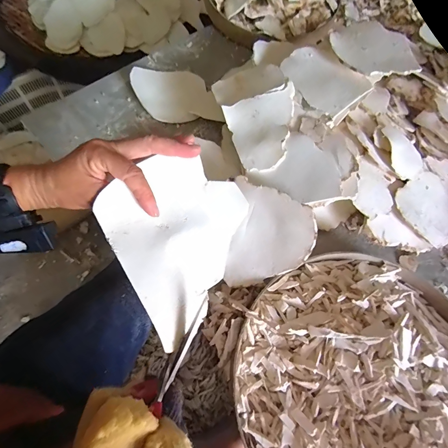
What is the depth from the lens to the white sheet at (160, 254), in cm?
28.2
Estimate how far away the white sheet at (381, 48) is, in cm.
50.3
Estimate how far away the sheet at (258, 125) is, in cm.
43.6
